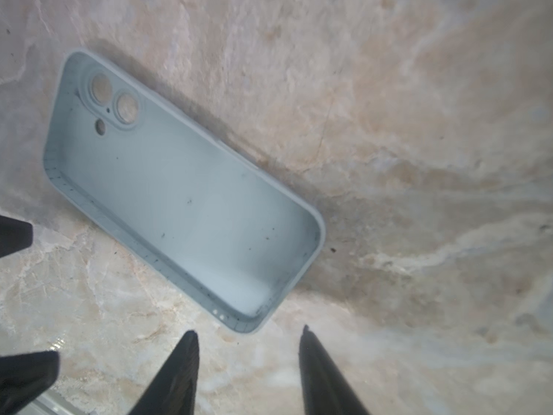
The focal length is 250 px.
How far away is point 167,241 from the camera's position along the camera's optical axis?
5.24 inches

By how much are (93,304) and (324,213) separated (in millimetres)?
158

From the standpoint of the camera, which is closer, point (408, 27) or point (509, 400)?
point (408, 27)

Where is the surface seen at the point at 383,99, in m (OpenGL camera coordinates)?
(0.042, 0.040, -0.104)

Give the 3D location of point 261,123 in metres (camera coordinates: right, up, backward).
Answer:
(-0.008, 0.036, -0.113)

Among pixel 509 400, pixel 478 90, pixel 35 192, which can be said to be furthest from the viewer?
pixel 35 192

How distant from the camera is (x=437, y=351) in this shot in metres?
0.122

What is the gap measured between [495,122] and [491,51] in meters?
0.023

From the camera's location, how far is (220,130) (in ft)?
0.383

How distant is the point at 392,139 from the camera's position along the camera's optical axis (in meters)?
0.107

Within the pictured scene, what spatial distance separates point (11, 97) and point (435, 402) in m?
0.277

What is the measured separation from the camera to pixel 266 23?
10.4 centimetres

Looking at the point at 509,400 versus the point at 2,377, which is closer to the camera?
the point at 2,377

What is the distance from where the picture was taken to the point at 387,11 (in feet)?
0.321

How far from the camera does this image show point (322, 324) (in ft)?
0.422

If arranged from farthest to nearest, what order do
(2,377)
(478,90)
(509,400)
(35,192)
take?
(35,192) → (509,400) → (478,90) → (2,377)

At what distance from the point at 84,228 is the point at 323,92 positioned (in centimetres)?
15.4

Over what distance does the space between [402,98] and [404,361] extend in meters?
0.111

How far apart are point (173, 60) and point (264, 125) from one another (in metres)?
0.053

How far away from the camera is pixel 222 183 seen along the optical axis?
122 millimetres

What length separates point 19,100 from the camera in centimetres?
13.1

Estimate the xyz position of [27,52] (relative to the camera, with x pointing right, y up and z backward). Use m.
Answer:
(-0.141, 0.083, -0.124)

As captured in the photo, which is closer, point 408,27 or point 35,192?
point 408,27
